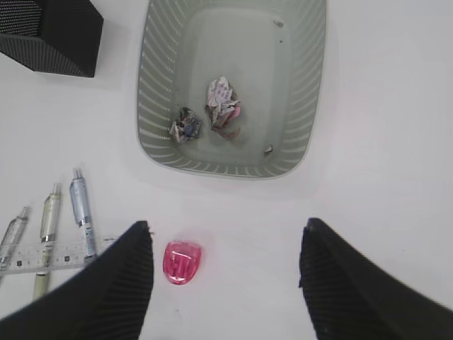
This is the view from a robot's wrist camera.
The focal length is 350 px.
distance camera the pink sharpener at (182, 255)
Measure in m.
About 0.357 m.

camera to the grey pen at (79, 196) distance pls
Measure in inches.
Estimated at 14.7 in.

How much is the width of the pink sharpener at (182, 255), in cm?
About 3.7 cm across.

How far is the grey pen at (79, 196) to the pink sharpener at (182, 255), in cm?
Straight line: 12.8 cm.

